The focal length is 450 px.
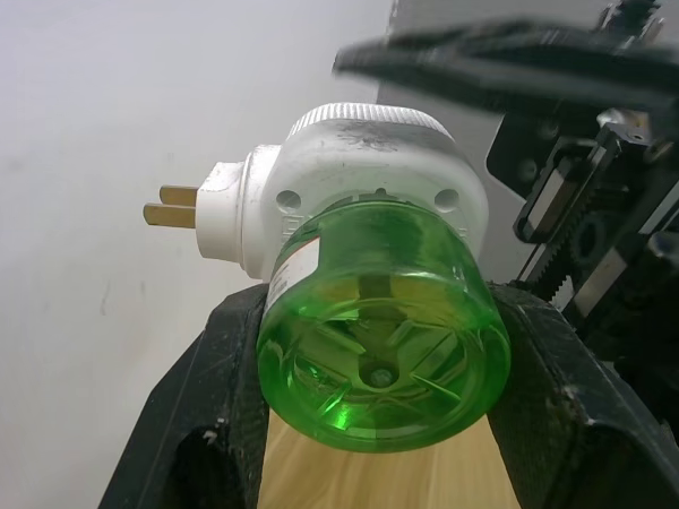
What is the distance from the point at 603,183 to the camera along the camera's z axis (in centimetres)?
11.1

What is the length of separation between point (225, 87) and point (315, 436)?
0.853 feet

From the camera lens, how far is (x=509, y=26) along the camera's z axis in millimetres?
89

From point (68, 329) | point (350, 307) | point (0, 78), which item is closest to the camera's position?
point (350, 307)

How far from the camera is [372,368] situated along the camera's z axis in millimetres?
73

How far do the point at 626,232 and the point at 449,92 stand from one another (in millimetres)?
54

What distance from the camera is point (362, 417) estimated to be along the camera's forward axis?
0.079 meters

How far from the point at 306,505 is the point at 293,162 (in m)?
0.339

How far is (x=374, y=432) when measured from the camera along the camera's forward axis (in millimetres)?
80

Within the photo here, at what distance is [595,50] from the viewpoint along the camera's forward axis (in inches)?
3.25

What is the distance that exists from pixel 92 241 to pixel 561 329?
0.678 ft

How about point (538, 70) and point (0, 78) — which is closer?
point (538, 70)

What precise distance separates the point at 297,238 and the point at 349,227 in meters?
0.011

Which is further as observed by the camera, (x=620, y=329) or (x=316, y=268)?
(x=620, y=329)

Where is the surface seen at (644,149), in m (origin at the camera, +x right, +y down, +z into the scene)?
(0.072, -0.025, 0.107)

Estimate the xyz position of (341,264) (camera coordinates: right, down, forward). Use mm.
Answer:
(0, 1, 67)

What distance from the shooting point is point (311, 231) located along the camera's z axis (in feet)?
0.263

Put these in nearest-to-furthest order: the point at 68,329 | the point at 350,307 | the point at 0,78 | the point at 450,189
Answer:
1. the point at 350,307
2. the point at 450,189
3. the point at 0,78
4. the point at 68,329

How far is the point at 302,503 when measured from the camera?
35.1 centimetres

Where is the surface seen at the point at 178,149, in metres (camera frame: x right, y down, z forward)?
(-0.092, -0.060, 0.255)

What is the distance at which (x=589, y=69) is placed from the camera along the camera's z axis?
0.276 ft

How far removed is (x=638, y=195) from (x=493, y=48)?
54 mm

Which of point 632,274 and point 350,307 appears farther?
point 632,274
